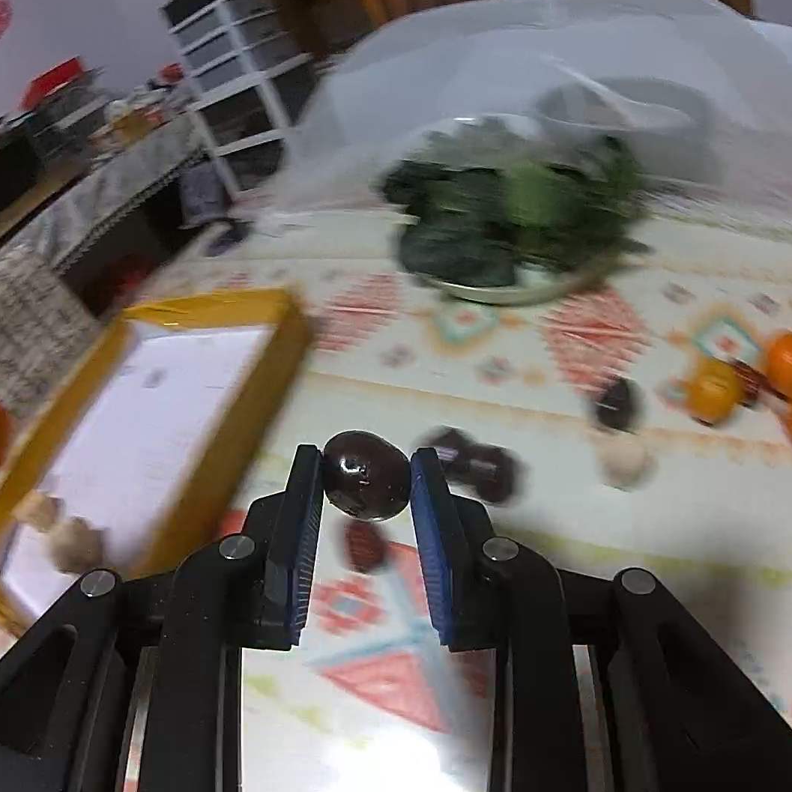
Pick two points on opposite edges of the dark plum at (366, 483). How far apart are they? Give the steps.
Physical size ≈ 2.5 cm
Endpoints: (366, 431), (366, 521)
Size in the image = 521 - 431 = 90 px
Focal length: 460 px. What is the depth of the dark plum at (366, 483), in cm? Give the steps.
Distance = focal length * physical size / size in the image = 460 * 2.5 / 90 = 12.8 cm
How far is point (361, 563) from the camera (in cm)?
20.4
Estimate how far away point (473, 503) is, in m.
0.098
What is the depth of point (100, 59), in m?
1.539
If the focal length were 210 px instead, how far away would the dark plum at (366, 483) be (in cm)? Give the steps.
Distance = focal length * physical size / size in the image = 210 * 2.5 / 90 = 5.8 cm
